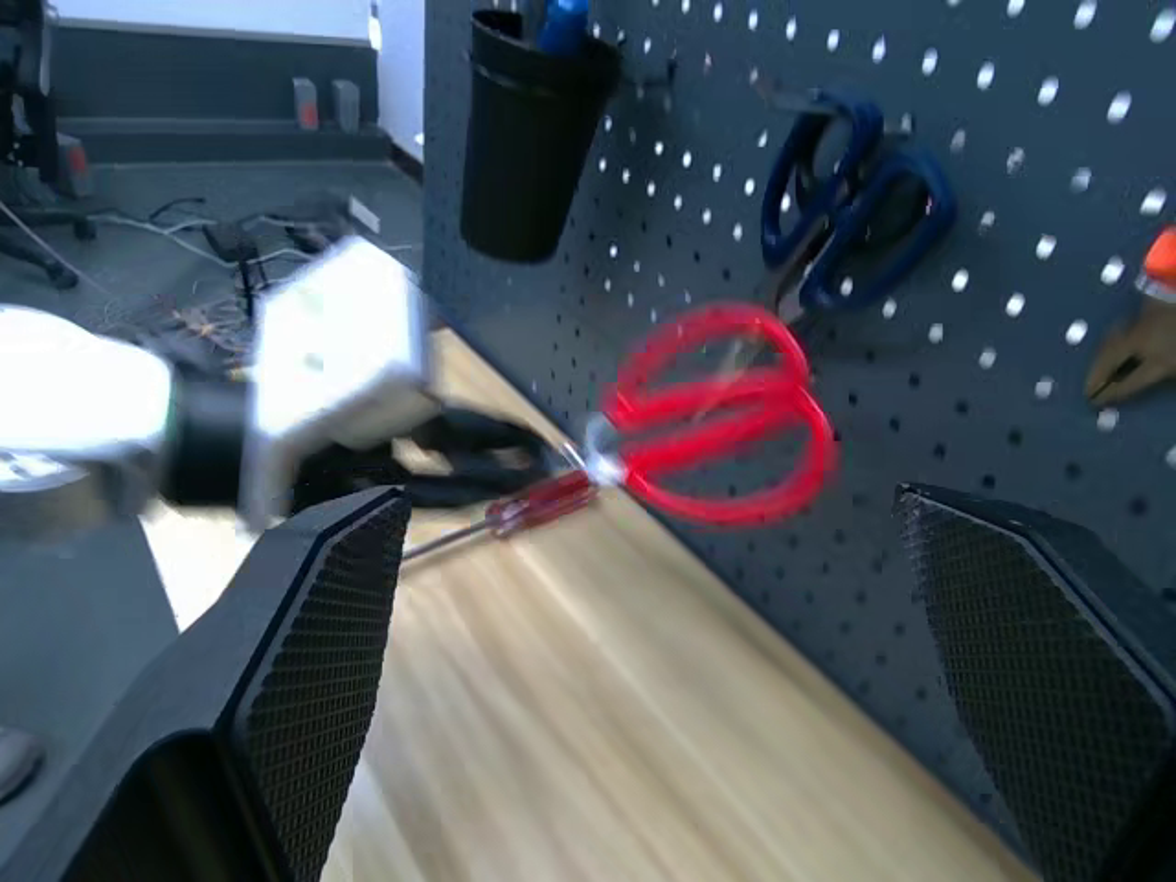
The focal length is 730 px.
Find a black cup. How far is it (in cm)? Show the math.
Pixel: (537, 105)
Edges: (534, 261), (546, 53)
Size in the image = sqrt((546 - 534)**2 + (261 - 53)**2) = 208 px
Real size ~ 10.5 cm
Depth = focal length * real size / size in the image = 730 * 10.5 / 208 = 36.9 cm
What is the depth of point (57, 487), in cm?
20.2
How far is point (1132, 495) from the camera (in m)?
0.248
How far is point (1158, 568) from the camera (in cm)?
24.8
